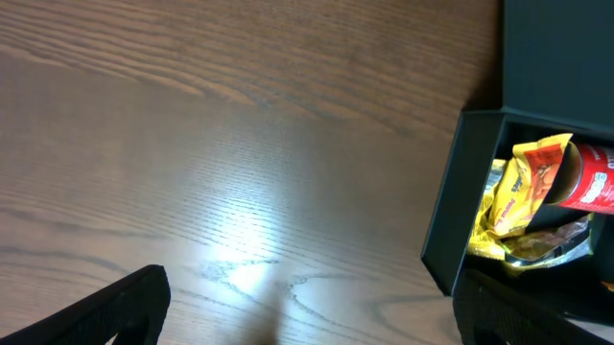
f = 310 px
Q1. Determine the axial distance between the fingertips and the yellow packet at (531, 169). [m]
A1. 0.206 m

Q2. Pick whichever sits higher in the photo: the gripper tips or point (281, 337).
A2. the gripper tips

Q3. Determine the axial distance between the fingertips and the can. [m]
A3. 0.179 m

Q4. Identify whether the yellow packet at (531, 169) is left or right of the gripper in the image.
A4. right

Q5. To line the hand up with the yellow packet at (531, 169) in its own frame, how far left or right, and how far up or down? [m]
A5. right by 0.221 m; down by 0.059 m

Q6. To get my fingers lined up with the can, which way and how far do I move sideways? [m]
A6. right by 0.253 m

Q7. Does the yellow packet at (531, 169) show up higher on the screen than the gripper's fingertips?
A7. yes

